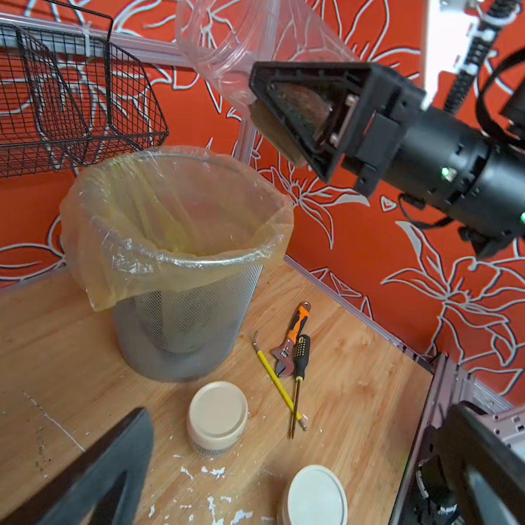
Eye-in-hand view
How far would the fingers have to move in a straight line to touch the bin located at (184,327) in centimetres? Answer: About 36.8 cm.
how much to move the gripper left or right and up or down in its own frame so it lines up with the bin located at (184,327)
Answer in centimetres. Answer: 15.9 cm left, 19.2 cm down.
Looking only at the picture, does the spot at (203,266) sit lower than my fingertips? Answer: No.
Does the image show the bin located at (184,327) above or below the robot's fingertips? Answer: Above.
